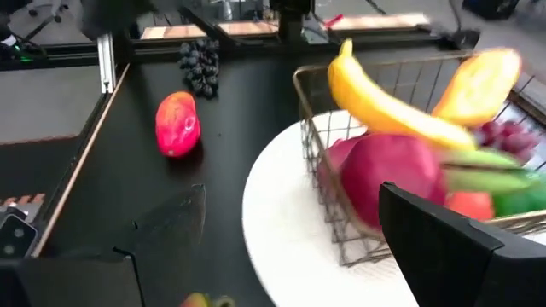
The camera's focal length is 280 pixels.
The camera is separated from the basket seen at (401,170) by 0.188 meters.
Compared with the fingertips, the basket seen at (401,170) sits off to the side by 0.078 meters to the right.
